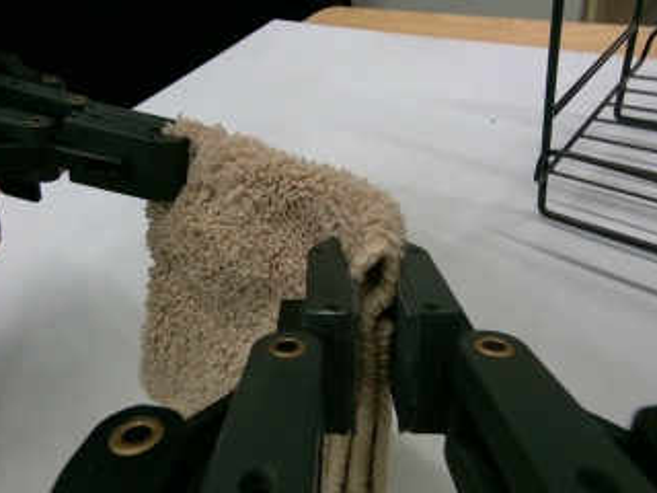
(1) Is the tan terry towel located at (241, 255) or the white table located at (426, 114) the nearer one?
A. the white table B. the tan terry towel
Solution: B
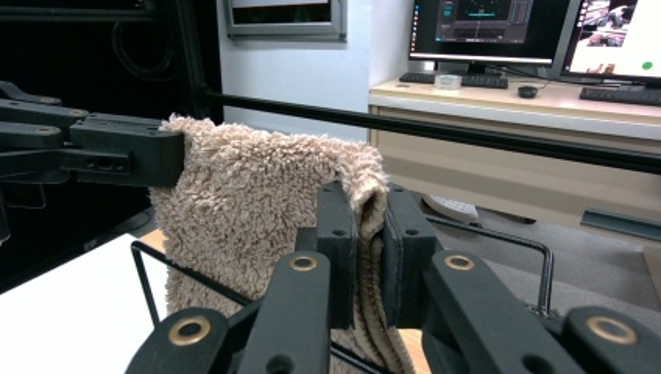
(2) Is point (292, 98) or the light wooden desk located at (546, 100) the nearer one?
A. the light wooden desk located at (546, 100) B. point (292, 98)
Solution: A
